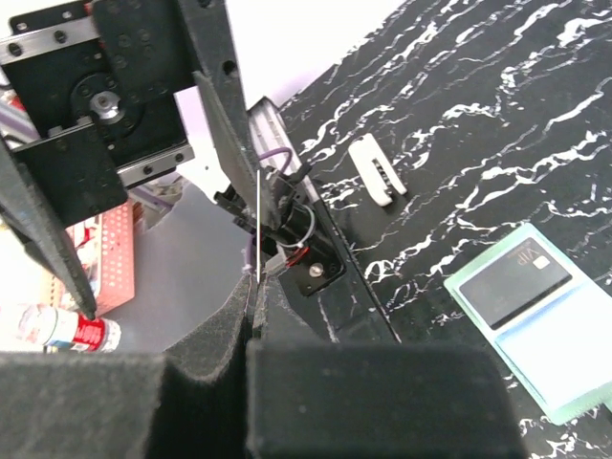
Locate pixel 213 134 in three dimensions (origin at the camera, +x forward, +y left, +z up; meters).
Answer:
(0.216, 0.049, 0.050)

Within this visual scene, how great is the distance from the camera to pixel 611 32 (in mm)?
469

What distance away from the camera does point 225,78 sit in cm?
19.6

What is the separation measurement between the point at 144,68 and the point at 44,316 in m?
0.59

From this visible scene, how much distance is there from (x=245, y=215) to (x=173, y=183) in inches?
15.89

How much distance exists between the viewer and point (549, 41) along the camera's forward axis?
503mm

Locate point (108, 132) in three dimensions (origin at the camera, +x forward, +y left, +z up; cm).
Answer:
(21.4, 10.5, 5.2)

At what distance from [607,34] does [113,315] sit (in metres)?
0.86

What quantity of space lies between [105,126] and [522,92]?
468 mm

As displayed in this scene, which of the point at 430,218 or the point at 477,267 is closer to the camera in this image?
the point at 477,267

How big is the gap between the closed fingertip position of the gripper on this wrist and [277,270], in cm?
44.6

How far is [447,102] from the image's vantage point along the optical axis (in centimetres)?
54.9

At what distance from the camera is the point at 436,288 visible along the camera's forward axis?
1.504 ft

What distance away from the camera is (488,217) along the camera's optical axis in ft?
1.51

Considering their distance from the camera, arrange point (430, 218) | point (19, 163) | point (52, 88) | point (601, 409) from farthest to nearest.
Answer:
point (430, 218), point (601, 409), point (52, 88), point (19, 163)

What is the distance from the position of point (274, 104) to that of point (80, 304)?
661 mm

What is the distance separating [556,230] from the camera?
0.42m

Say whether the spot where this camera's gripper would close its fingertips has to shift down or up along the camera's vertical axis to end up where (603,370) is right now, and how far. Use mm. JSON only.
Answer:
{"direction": "down", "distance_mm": 96}

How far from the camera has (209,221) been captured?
72.8 cm

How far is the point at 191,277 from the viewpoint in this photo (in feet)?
2.28

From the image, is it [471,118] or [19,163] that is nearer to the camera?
[19,163]

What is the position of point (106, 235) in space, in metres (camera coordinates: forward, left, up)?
(0.773, 0.384, -0.012)

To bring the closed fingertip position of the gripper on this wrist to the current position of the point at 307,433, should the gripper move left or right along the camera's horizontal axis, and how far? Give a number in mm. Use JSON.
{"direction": "right", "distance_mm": 17}

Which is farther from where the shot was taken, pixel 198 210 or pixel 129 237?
pixel 129 237

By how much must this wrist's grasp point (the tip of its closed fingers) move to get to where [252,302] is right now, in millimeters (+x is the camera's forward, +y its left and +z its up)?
(-38, -3, 0)

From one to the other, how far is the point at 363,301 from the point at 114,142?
358 millimetres

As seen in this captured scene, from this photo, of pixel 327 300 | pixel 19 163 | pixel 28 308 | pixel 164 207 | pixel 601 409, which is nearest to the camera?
pixel 19 163
